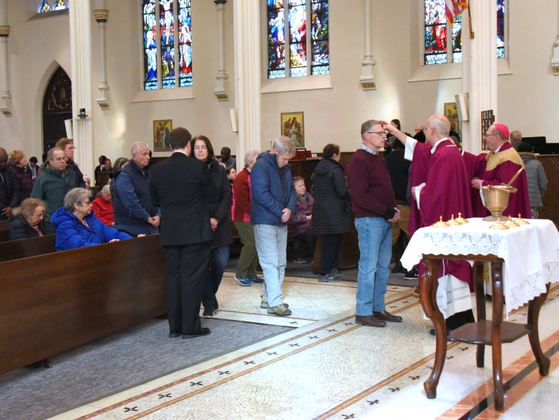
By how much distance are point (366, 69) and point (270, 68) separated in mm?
2979

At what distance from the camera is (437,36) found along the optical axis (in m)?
15.1

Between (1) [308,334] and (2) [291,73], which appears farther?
(2) [291,73]

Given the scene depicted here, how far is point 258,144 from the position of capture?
38.4ft

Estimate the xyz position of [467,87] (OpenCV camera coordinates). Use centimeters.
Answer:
(274, -179, 993)

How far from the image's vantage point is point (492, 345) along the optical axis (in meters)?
3.71

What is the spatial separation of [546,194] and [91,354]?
30.1ft

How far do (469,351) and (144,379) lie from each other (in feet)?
7.30

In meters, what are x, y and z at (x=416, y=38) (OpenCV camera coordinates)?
(3.08, -3.85, 15.22)

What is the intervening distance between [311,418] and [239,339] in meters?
1.79

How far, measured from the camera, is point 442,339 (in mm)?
3873

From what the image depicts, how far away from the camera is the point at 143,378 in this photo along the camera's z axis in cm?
442

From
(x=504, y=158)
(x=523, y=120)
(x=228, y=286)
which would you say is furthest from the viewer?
(x=523, y=120)

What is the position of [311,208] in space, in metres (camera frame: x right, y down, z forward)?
(0.40, -0.02, 8.62)

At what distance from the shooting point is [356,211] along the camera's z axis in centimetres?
548

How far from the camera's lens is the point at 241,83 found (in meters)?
11.6

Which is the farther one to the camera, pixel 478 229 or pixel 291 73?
pixel 291 73

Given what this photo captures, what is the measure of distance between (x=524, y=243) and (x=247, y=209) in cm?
401

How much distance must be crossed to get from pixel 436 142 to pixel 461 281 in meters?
1.06

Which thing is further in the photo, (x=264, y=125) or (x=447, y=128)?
(x=264, y=125)

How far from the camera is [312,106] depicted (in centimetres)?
1628

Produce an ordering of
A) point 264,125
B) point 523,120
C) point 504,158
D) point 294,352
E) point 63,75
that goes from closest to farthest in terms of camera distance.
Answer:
point 294,352, point 504,158, point 523,120, point 264,125, point 63,75

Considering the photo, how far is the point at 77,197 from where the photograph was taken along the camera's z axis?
17.9ft
